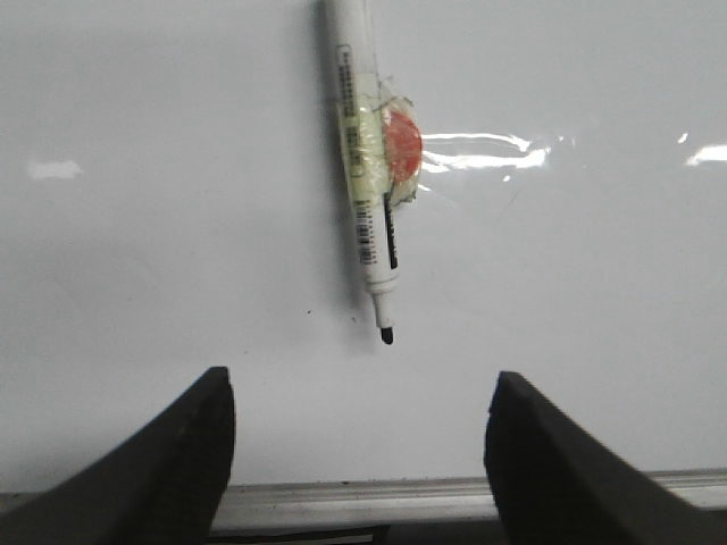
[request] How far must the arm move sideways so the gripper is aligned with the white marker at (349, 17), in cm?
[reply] 0.3 cm to the left
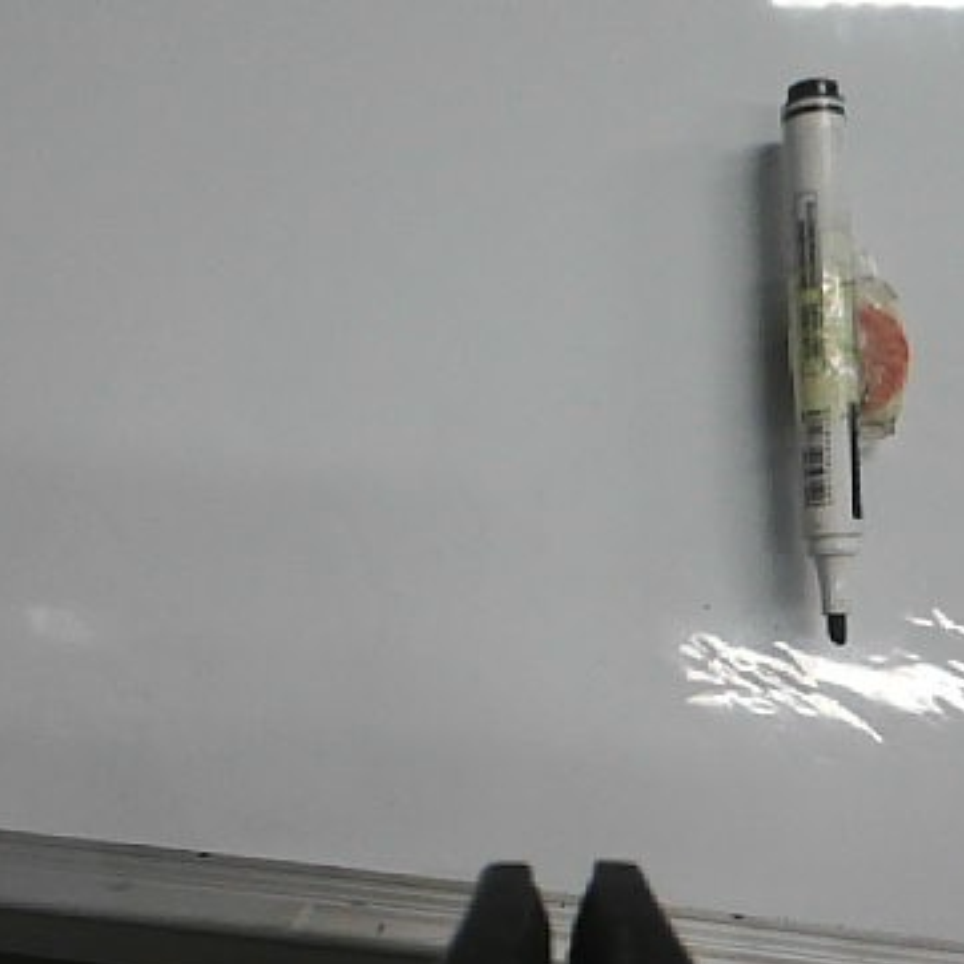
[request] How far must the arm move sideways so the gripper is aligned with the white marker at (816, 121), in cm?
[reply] 6.4 cm to the right
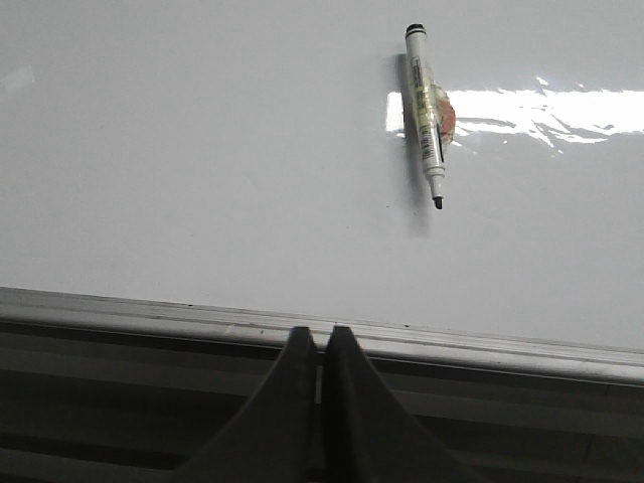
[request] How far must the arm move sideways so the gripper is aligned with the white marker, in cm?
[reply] 7.1 cm to the right
